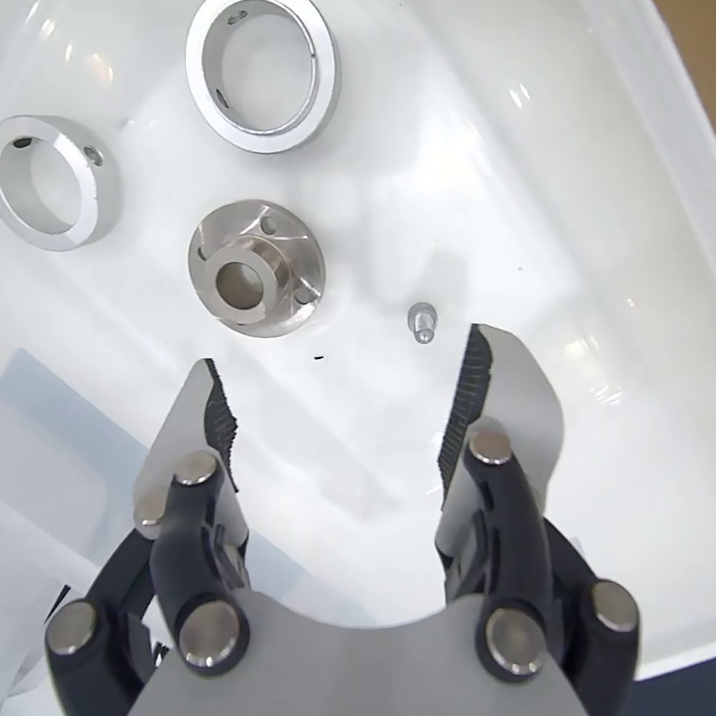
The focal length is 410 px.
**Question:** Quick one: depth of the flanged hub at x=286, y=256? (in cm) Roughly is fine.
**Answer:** Around 15 centimeters.

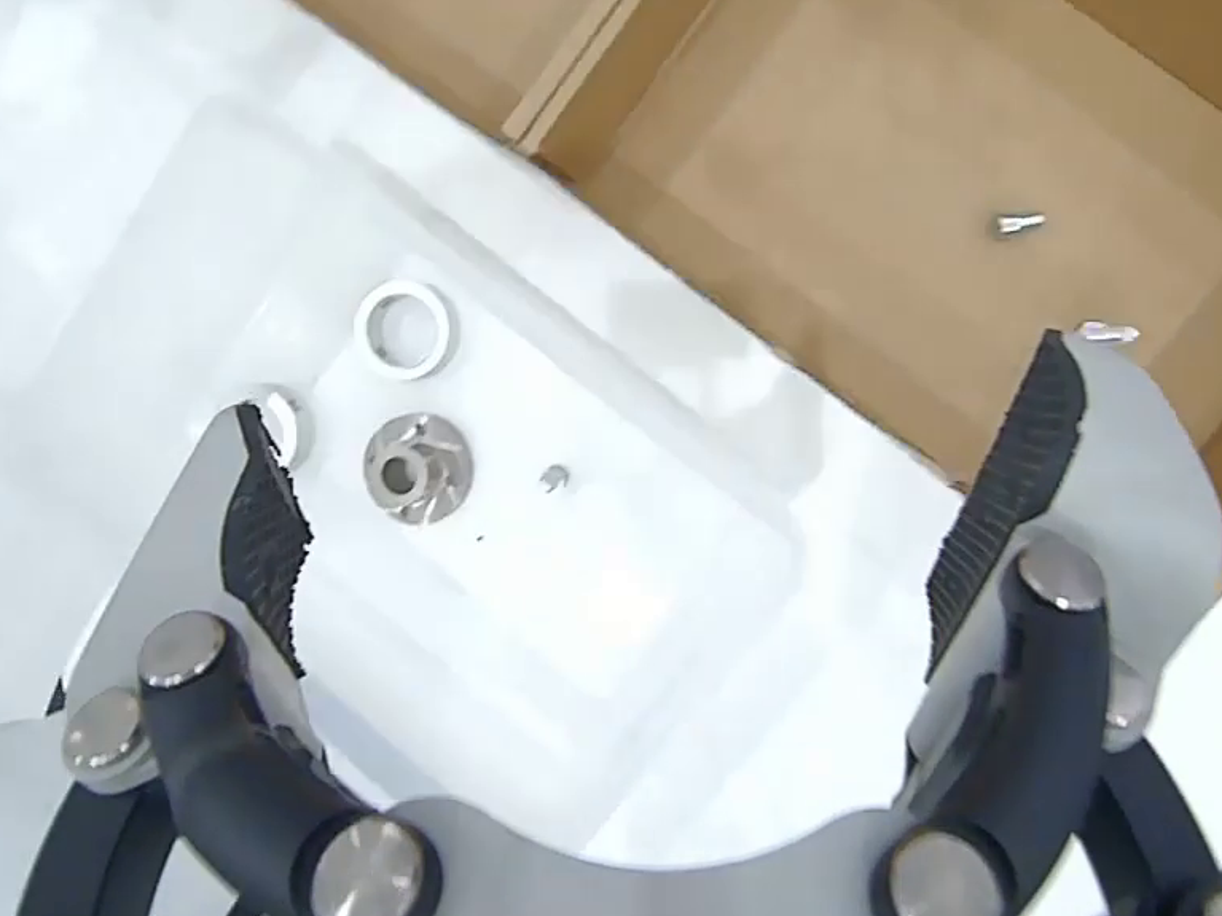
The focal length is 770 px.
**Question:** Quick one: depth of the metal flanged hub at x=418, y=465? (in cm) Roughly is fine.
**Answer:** Around 37 centimeters.

